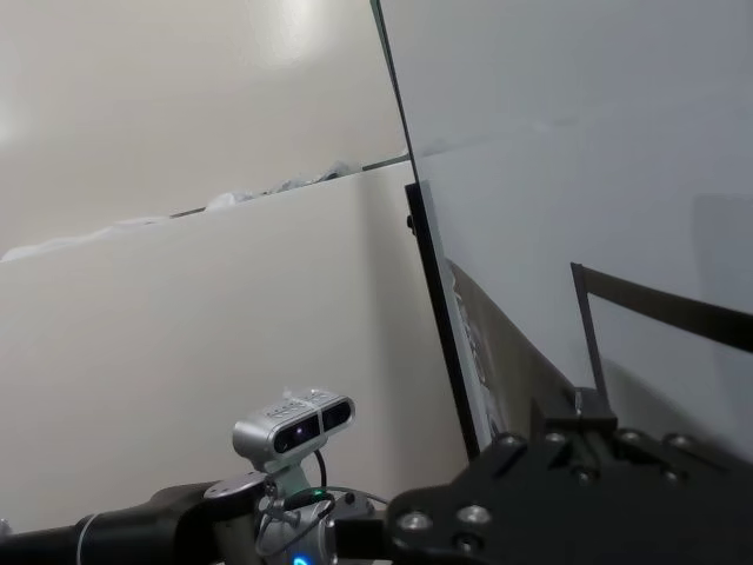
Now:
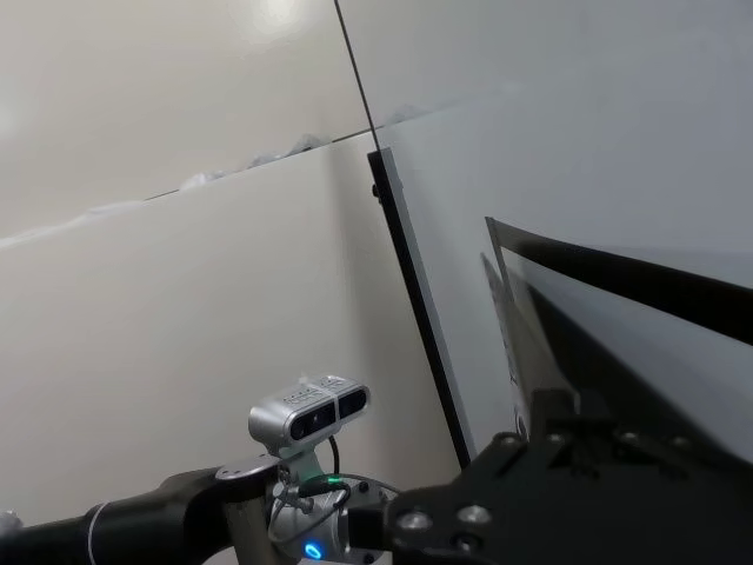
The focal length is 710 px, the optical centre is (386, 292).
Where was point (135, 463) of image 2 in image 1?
[144, 482]
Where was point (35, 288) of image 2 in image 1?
[55, 300]
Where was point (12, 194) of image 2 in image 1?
[35, 204]
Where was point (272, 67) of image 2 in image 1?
[305, 93]
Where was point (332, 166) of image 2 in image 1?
[362, 194]
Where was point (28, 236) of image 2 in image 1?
[51, 246]
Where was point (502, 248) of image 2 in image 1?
[589, 294]
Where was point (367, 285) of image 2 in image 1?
[390, 314]
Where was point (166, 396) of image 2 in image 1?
[180, 415]
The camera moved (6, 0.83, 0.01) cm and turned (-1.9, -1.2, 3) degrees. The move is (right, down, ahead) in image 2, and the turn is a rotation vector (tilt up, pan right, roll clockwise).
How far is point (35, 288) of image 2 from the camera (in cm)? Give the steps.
Match in image 1: (55, 300)
Lens distortion: small
Corrected for the turn = (55, 300) rotated by (1.9, 1.2, -3) degrees = (73, 293)
Shift in x = 73 - 35 = 38 px
Pixels from centre = 73 - 386 = -313 px
Depth = (focal length × move right - pixels from centre × move ahead) / shift = (710 × 6 - (-313) × 0.01) / 38 = (4260 - (-3.13)) / 38 = 4263.13 / 38 = 112.2 cm
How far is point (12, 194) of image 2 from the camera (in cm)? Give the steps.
Match in image 1: (35, 204)
Lens distortion: small
Corrected for the turn = (35, 204) rotated by (1.9, 1.2, -3) degrees = (47, 199)
Shift in x = 47 - 12 = 35 px
Pixels from centre = 47 - 386 = -339 px
Depth = (focal length × move right - pixels from centre × move ahead) / shift = (710 × 6 - (-339) × 0.01) / 35 = (4260 - (-3.39)) / 35 = 4263.39 / 35 = 121.8 cm
